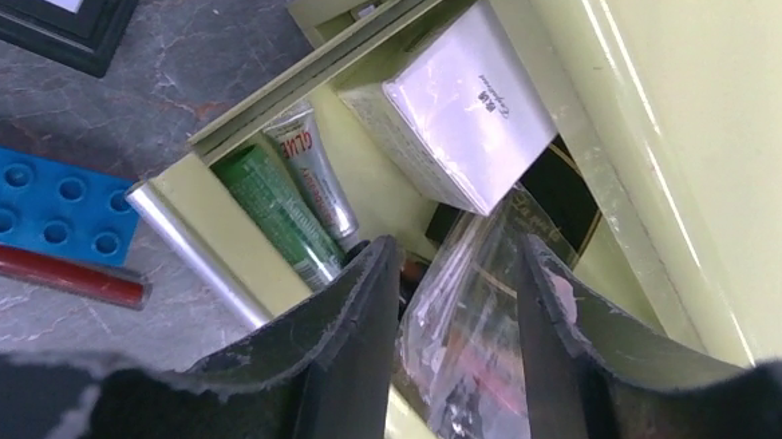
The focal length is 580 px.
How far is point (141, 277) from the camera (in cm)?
25.2
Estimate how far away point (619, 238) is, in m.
0.200
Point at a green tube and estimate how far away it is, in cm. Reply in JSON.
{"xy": [276, 206], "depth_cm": 19.2}
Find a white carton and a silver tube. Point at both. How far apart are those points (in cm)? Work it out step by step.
White carton: pixel (470, 109), depth ≈ 19.1 cm
Silver tube: pixel (318, 176), depth ≈ 20.7 cm
Gap across the image ≈ 5.9 cm
Depth gap = 20.7 − 19.1 = 1.6 cm
Total distance = √(gap across the image² + depth gap²) = √(5.9² + 1.6²) = 6.1 cm
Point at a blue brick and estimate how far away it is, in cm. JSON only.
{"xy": [14, 194], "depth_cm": 19.5}
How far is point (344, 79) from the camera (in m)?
0.210
